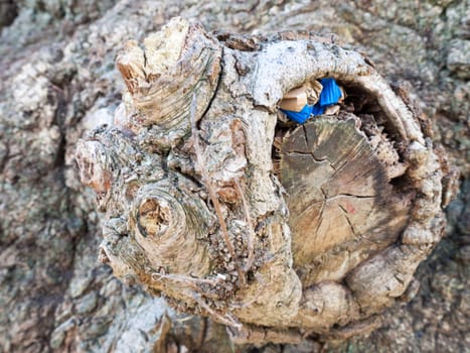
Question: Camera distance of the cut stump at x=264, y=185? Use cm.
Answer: 38.6 cm.

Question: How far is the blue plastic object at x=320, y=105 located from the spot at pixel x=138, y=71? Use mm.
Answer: 152 mm.

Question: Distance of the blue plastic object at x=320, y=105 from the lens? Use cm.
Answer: 44.6 cm.

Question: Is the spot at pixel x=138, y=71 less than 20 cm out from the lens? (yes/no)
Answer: No.

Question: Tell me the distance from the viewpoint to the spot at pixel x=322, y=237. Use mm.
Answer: 469 mm.

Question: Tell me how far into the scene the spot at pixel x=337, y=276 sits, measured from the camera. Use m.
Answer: 0.492 m.

